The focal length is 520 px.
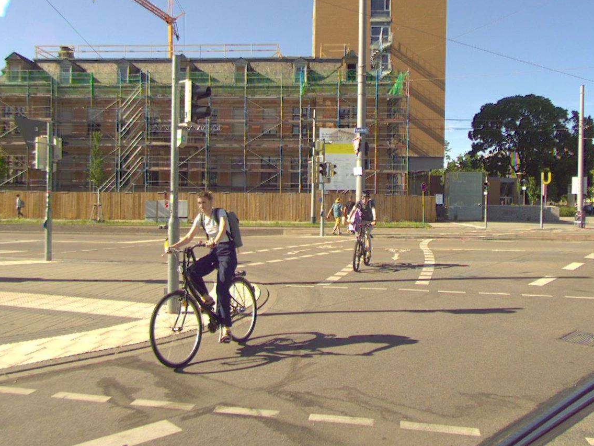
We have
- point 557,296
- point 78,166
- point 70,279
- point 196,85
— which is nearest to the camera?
point 196,85

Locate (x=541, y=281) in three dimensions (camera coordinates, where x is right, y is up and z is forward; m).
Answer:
(4.76, -1.08, 10.37)

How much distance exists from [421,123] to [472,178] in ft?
86.9

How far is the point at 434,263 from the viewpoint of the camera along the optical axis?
1302 centimetres

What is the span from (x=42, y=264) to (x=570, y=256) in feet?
44.6

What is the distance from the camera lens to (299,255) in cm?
1499

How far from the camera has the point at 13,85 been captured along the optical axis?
142 feet

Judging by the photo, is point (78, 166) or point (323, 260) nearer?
point (323, 260)

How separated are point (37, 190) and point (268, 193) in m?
17.6

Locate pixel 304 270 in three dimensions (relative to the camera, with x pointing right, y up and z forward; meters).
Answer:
(0.16, -1.05, 11.94)

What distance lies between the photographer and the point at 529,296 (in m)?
8.71

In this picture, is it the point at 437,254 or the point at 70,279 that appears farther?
the point at 437,254

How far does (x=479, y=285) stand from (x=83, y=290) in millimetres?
7071

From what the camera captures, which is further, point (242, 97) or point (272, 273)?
point (242, 97)

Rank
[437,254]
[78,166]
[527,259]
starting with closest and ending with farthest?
1. [527,259]
2. [437,254]
3. [78,166]

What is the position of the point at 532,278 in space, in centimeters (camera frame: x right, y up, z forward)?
(474, -106, 1074)

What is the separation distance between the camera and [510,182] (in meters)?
78.3

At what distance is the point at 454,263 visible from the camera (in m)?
13.1

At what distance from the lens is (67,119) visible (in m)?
43.5

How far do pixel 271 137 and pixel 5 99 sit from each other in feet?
77.1

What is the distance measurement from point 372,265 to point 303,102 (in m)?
33.2

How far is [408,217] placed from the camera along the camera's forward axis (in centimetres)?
4020

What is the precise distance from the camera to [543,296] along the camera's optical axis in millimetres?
8809
